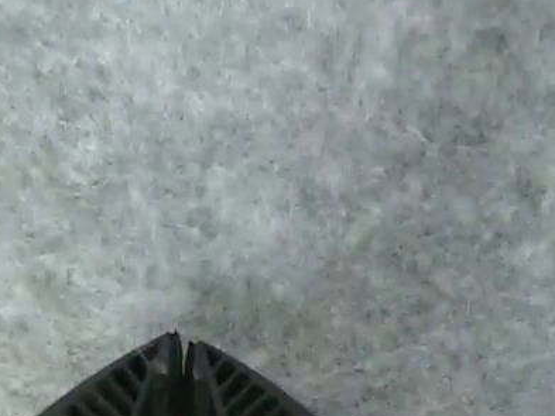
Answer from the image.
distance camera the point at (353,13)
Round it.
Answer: The point at (353,13) sits about 14 centimeters away.
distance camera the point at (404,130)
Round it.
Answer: The point at (404,130) sits about 14 centimeters away.
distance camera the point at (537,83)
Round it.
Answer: The point at (537,83) sits about 14 centimeters away.
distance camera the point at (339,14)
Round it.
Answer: The point at (339,14) sits about 14 centimeters away.
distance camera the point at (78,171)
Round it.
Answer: The point at (78,171) sits about 13 centimeters away.
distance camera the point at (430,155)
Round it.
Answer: The point at (430,155) sits about 13 centimeters away.
